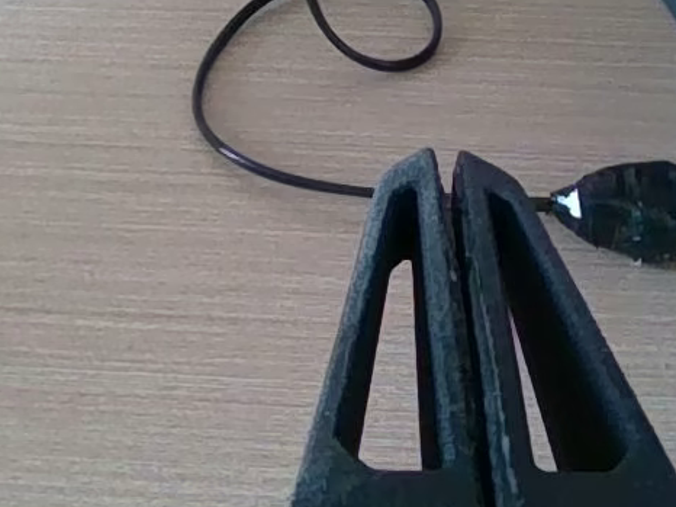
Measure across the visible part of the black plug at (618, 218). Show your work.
Actual size ≈ 2.8 cm
Edges: (618, 164), (618, 253)
Size in the image = 253 - 164 = 89 px
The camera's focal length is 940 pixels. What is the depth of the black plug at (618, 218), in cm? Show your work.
Depth = focal length * actual size / size in the image = 940 * 2.8 / 89 = 29.6 cm
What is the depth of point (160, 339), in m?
0.28
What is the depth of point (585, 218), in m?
0.29
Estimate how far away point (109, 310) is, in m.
0.28
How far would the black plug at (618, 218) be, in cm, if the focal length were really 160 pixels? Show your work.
Depth = focal length * actual size / size in the image = 160 * 2.8 / 89 = 5.0 cm
